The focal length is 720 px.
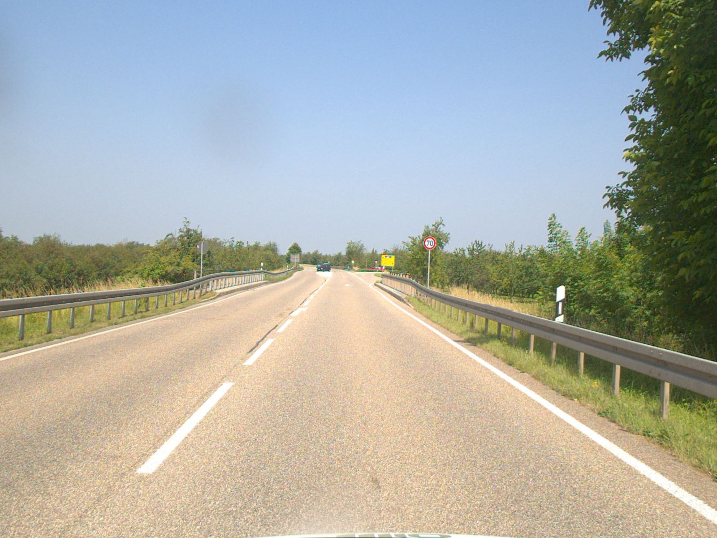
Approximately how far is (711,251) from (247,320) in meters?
13.2

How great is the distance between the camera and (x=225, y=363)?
11390 mm

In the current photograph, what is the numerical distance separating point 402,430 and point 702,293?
6.54m

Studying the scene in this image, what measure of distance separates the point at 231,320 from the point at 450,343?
774cm

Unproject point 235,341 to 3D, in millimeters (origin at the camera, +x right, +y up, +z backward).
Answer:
(-2532, -1415, -14829)

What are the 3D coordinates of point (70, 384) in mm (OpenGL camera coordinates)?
(-3623, -1384, -9082)

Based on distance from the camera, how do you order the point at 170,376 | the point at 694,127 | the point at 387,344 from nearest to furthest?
the point at 170,376 < the point at 694,127 < the point at 387,344

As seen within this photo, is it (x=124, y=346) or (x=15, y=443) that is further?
(x=124, y=346)

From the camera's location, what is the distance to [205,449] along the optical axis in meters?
6.10

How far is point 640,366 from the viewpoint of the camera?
812 cm

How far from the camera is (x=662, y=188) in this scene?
11115mm

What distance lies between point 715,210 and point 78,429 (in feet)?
30.7

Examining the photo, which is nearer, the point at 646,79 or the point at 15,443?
the point at 15,443

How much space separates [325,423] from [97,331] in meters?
10.8

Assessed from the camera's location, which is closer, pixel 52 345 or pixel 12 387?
pixel 12 387

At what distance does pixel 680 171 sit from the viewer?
972cm

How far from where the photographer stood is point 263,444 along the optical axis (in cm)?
626

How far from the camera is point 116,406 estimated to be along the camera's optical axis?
7771 mm

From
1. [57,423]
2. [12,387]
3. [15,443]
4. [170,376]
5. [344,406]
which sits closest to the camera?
[15,443]

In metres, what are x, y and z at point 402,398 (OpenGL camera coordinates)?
(0.52, -1.46, -8.59)

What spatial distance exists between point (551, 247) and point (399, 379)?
50.7ft

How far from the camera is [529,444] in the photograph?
21.1 feet

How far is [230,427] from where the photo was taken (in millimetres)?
6918
